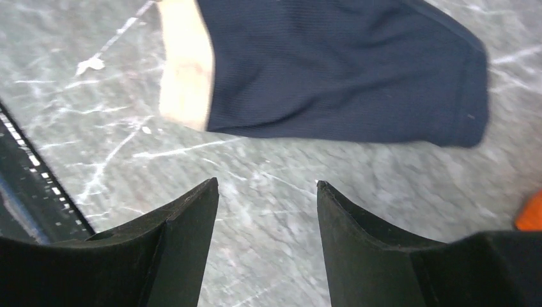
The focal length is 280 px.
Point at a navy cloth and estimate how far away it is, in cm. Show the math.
Pixel: (355, 70)
Opposite edges: (215, 73), (486, 73)
Size in the image = 486 - 215 = 271 px
Physical size ≈ 20.2 cm
Distance from the camera = focal length × physical size / size in the image = 280 × 20.2 / 271 = 20.9 cm
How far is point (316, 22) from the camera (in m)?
0.21
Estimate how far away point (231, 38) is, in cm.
22.7
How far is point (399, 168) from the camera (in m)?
0.23
